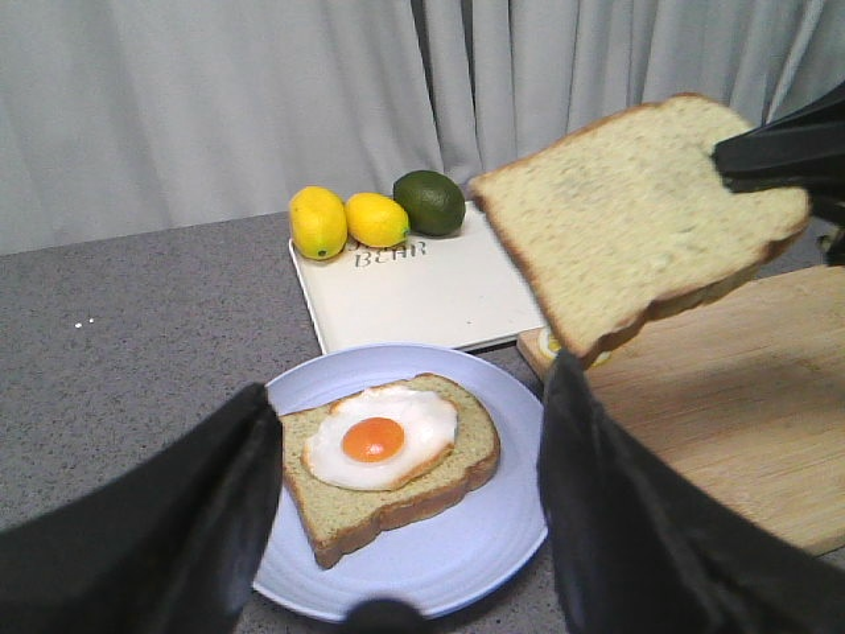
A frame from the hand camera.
The fried egg measures 95 millimetres across.
The distance from the camera to the fried egg is 417 millimetres.
The estimated width of the lime @ [429, 197] is 61 millimetres.
Of the pair the plate @ [446, 560] and the wooden cutting board, the one farther out is the wooden cutting board.
The real-world distance between the fried egg @ [388, 435] and the lime @ [429, 197] is approximately 336 millimetres.
